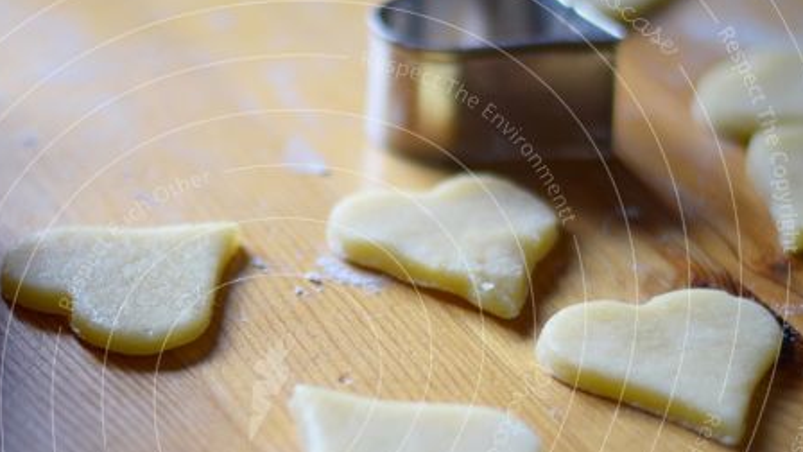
Operator: From where this photo was taken, how far away is the metal cookie cutter at pixel (490, 67)? Give it in metres.
Robot: Around 0.534 m.
Operator: What's the distance between the metal cookie cutter at pixel (490, 67) and the point at (513, 325)? Give it in metres.
Robot: 0.076 m
Operator: How far is the point at (434, 408) from where the picture was taken? Give it in metres.
Robot: Estimated at 0.468 m.
Operator: What's the depth of the point at (513, 325) in this frame? Give it in metres.
Robot: Somewhere near 0.495 m.
Operator: distance camera the point at (303, 230)
Give it in metres.
Robot: I'd say 0.520 m.
Operator: please estimate depth for the point at (81, 196)
Give it in metres.
Robot: 0.527 m or so.
